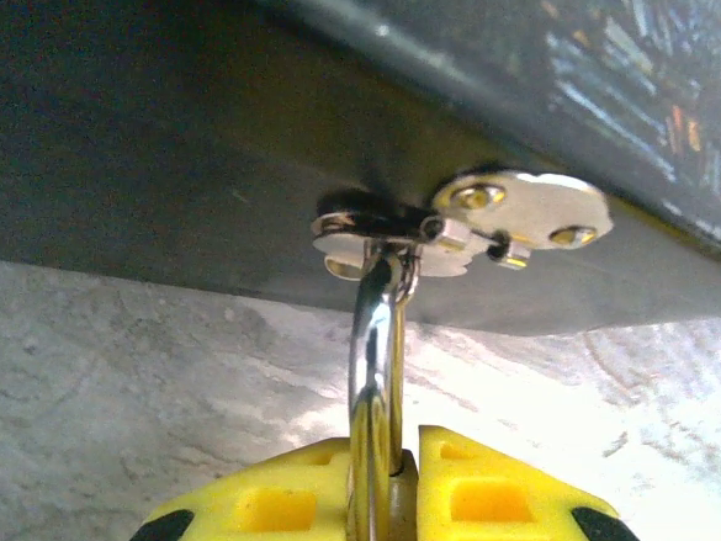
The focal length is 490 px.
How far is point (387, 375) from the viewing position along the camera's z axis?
62mm

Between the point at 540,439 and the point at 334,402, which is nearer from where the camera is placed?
the point at 334,402

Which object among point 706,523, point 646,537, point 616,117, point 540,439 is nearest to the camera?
point 616,117

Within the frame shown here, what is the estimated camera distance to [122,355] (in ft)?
0.31

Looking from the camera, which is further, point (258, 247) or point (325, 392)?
point (325, 392)

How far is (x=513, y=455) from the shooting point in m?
0.16

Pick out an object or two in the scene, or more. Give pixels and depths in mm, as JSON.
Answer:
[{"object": "padlock", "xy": [376, 338], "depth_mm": 62}, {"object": "hasp", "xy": [464, 221], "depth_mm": 58}]

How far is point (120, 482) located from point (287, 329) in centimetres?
4.7

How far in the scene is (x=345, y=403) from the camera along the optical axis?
124mm

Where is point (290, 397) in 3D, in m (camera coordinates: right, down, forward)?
(-0.017, 0.030, 0.115)

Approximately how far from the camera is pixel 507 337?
169 mm

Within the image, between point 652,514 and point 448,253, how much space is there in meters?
0.21

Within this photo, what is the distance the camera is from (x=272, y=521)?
0.07 m

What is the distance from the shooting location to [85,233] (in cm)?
7.4

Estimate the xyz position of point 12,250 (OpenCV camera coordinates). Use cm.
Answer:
(-5.9, -0.3, 8.2)

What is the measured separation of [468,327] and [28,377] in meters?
0.11

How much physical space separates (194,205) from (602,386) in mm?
194

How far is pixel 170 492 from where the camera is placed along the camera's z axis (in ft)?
0.32
